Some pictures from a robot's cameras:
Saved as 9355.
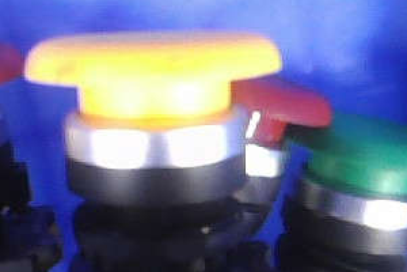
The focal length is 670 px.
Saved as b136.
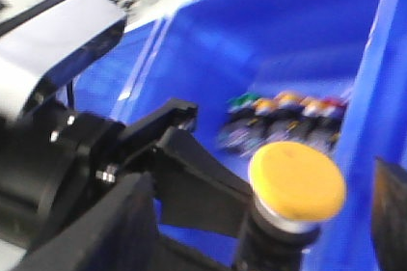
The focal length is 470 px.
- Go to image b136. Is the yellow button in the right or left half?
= right
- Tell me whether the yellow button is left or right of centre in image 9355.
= left
